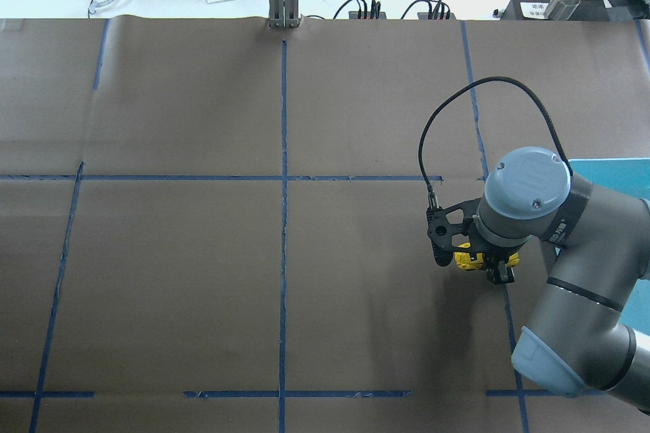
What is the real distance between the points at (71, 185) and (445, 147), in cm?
74.8
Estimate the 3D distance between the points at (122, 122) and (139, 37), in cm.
22.3
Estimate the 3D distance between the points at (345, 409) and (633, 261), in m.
0.468
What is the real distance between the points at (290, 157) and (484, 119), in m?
0.409
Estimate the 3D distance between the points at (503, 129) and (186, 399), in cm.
80.2
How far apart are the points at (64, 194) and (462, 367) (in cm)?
79.4
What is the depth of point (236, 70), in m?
0.989
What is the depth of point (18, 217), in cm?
86.1
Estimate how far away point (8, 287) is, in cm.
82.0
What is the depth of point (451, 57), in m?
1.006
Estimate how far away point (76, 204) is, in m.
0.869
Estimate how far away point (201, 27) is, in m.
1.026
